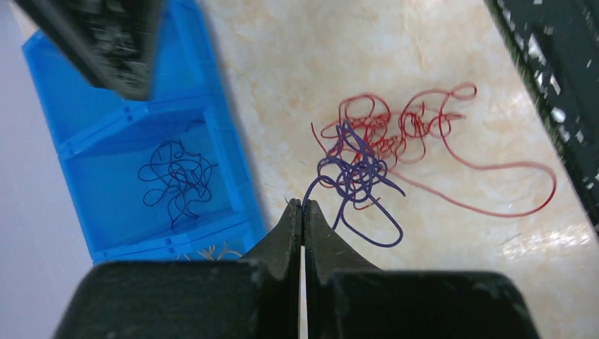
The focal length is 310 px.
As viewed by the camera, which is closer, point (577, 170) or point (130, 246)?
point (577, 170)

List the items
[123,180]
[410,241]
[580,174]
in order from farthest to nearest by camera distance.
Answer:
[123,180], [410,241], [580,174]

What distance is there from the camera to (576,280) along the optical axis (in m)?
0.268

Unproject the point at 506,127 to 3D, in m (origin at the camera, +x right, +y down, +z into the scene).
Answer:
(0.182, -0.038, 0.273)

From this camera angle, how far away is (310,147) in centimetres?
36.4

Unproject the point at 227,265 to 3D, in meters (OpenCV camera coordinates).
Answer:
(-0.009, 0.011, 0.035)

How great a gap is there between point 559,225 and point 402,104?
0.579ft

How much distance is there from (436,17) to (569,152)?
0.542ft

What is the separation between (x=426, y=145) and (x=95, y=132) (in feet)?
1.240

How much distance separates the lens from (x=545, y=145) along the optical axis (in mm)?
262

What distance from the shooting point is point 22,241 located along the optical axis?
1.728ft

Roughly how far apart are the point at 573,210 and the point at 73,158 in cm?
56.8

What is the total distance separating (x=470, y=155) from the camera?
0.289 metres

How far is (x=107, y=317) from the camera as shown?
3.1 cm

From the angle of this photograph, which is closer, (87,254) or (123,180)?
(123,180)

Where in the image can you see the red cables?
(402, 127)

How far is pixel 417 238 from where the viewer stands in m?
0.325

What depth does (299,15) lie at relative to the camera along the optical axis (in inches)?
13.47

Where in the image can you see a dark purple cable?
[361,176]
